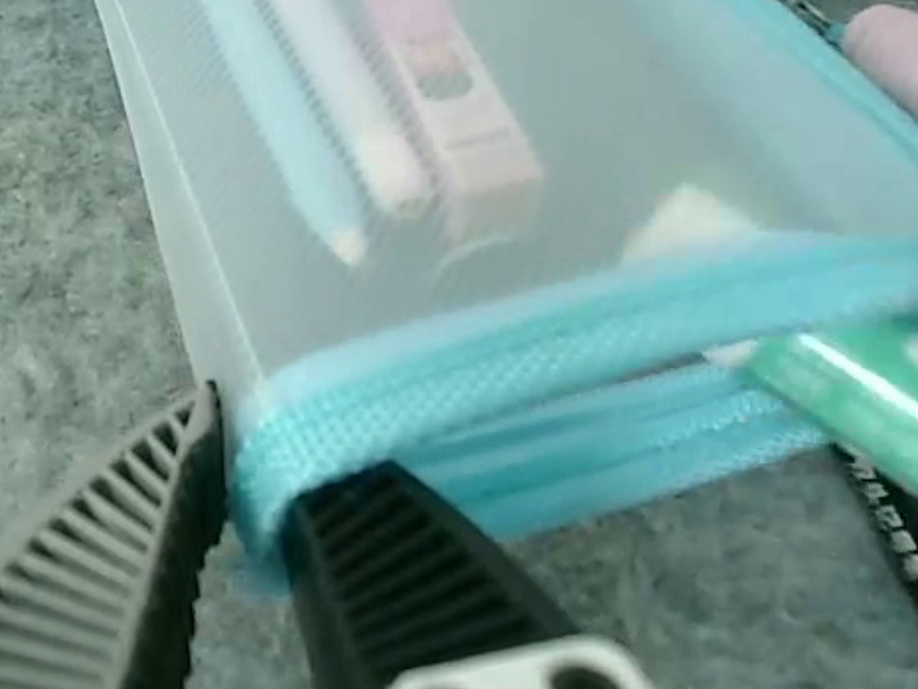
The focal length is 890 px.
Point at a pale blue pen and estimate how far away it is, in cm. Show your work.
Pixel: (313, 171)
Opposite edges: (231, 71), (280, 47)
Apparent size = √((280 - 231)² + (71 - 47)²) = 55 px
Actual size ≈ 1.2 cm
Distance from the camera = focal length × actual size / apparent size = 890 × 1.2 / 55 = 19.4 cm
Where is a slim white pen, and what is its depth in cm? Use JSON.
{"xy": [392, 171], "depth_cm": 18.0}
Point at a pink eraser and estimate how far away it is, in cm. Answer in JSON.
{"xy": [481, 155], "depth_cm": 18.1}
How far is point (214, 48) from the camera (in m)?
0.20
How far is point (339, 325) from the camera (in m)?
0.16
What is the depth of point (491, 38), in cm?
19.6
